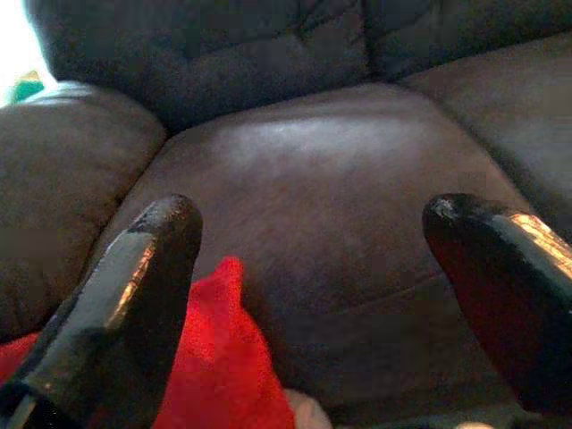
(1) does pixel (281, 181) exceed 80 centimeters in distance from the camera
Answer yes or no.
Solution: no
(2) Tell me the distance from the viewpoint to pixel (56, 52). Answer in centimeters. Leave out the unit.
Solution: 70.6
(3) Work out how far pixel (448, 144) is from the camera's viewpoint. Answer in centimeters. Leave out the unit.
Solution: 41.5
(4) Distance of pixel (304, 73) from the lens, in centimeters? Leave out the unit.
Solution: 71.5
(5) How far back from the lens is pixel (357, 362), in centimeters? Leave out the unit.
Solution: 35.5
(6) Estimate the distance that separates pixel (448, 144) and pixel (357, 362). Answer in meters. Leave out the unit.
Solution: 0.261
